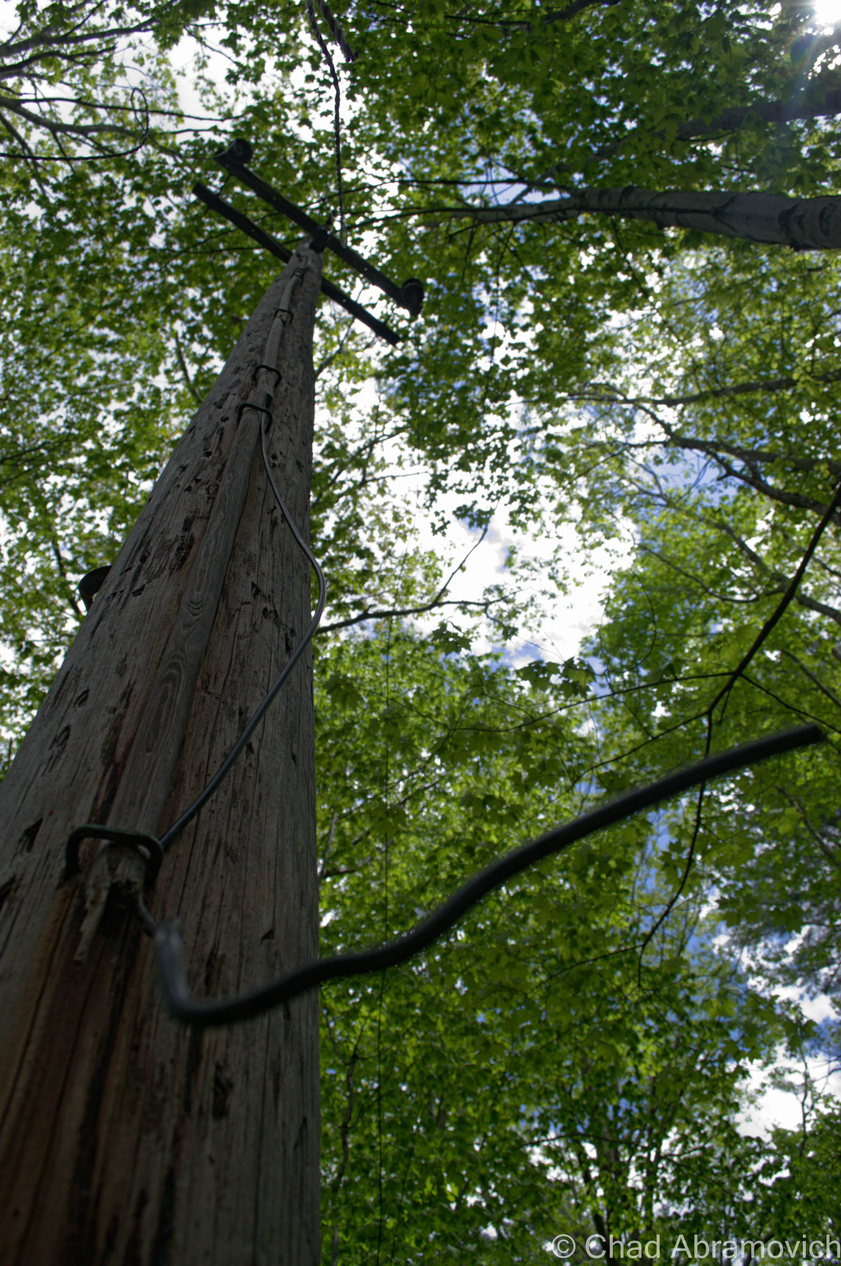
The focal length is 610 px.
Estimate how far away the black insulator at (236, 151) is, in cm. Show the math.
Edges: (214, 155), (252, 155)
True size ≈ 22.8 cm
Size in pixels = 252 - 214 = 38 px
Depth = focal length · true size / size in pixels = 610 · 22.8 / 38 = 366.0 cm
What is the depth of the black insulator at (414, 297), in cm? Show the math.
Edges: (412, 277), (412, 316)
True size ≈ 28.8 cm
Size in pixels = 316 - 277 = 39 px
Depth = focal length · true size / size in pixels = 610 · 28.8 / 39 = 450.5 cm
